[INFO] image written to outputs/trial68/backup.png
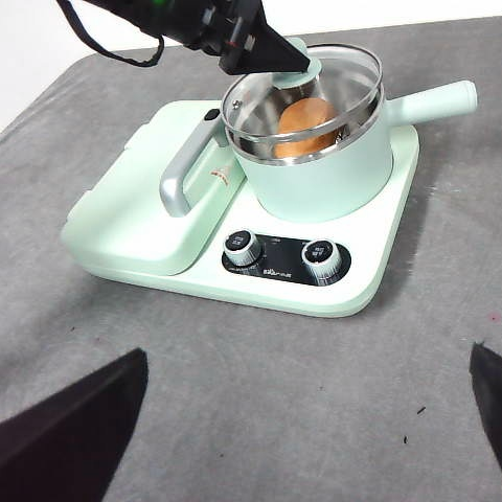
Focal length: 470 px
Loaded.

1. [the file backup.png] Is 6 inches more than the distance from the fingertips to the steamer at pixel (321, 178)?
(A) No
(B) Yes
A
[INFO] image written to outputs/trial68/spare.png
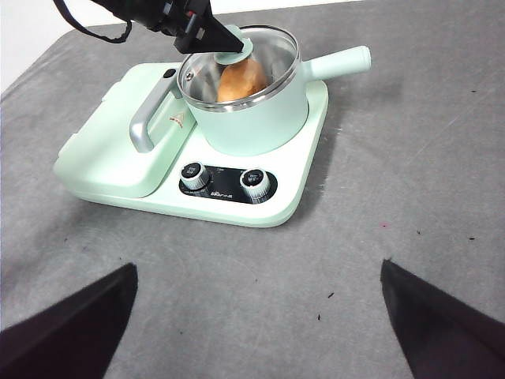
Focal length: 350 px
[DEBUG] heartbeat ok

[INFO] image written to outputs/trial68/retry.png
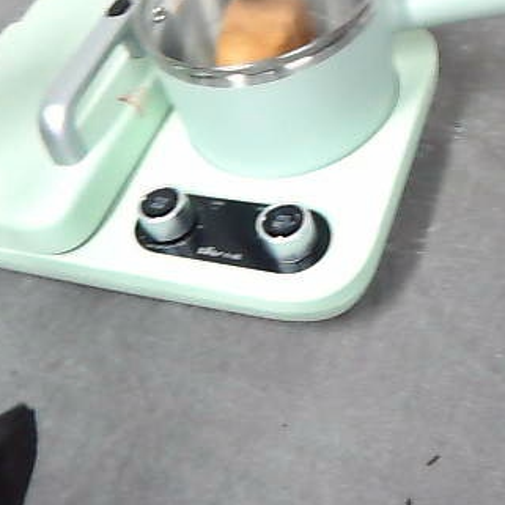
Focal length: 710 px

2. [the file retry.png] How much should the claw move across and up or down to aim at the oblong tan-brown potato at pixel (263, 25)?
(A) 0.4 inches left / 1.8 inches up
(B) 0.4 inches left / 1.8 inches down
A
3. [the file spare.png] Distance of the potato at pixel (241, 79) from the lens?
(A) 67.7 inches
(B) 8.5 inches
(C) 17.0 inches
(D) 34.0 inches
C
